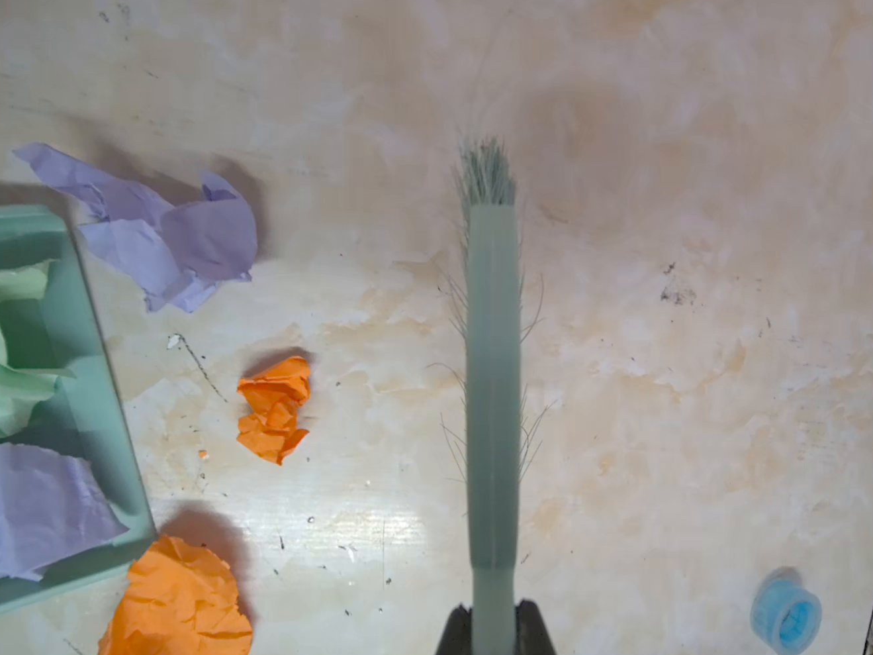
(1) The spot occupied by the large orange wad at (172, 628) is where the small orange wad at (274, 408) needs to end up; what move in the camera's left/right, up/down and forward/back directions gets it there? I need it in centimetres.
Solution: 5 cm left, then 9 cm down, then 0 cm back
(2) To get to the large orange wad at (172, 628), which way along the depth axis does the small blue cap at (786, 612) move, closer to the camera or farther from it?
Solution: closer
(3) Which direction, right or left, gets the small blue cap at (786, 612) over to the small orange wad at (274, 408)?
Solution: left
